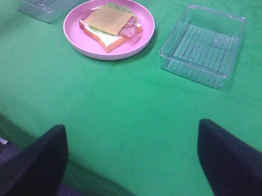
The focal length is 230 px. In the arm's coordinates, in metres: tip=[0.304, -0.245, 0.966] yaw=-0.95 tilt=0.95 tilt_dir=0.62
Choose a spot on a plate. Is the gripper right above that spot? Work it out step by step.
Plate: pixel (76, 39)
Spot straight below the gripper: (125, 195)
Error right in the image ≈ -0.109 m
Error up in the image ≈ 0.317 m
Image right, in the arm's axes = (cos(yaw), sin(yaw)) = (cos(-0.95), sin(-0.95)) = (0.582, -0.813)
Image up, in the arm's axes = (-sin(yaw), cos(yaw)) = (0.813, 0.582)
Move = error right * image right + error up * image up = -0.109 * (0.582, -0.813) + 0.317 * (0.813, 0.582) = (0.194, 0.273) m
New position = tip + move = (0.304, -0.245) + (0.194, 0.273) = (0.498, 0.028) m
Distance to move = sqrt(0.194^2 + 0.273^2) = 0.335 m
Lined up (within 0.02 m)? 0.335 >= 0.02, so no
